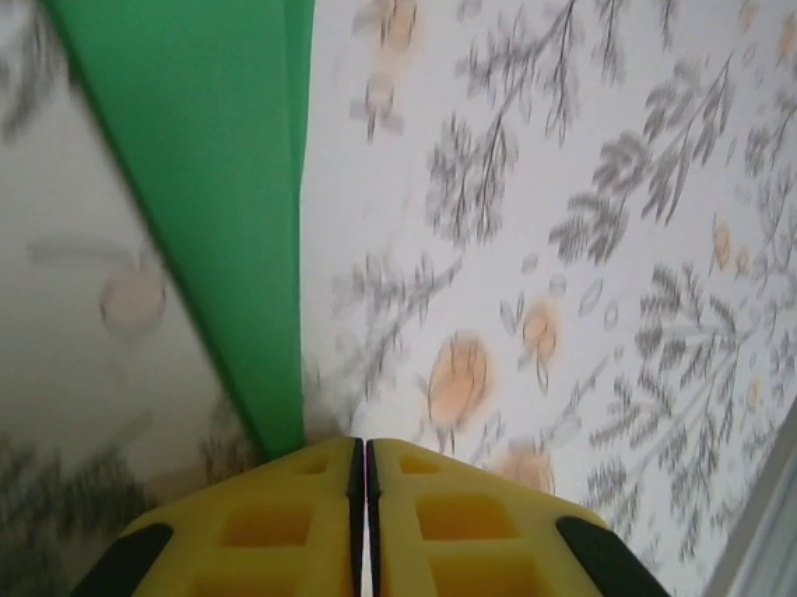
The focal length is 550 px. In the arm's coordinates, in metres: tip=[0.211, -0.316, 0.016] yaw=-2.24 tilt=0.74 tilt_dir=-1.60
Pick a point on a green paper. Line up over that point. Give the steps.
Green paper: pixel (168, 13)
Going straight down, the gripper lands at: (353, 455)
Offset right in the image ≈ -0.031 m
Offset up in the image ≈ 0.068 m
Image right, in the arm's axes = (cos(yaw), sin(yaw)) = (cos(-2.24), sin(-2.24)) = (-0.620, -0.784)
Image up, in the arm's axes = (-sin(yaw), cos(yaw)) = (0.784, -0.620)
Move = offset right × image right + offset up × image up = -0.031 × (-0.620, -0.784) + 0.068 × (0.784, -0.620) = (0.073, -0.018) m
Target = tip + move = (0.211, -0.316) + (0.073, -0.018) = (0.284, -0.334) m
Length of the move = √(0.073² + (-0.018)²) = 0.075 m
Lined up before moving (within 0.02 m)? 0.075 ≥ 0.02, so no
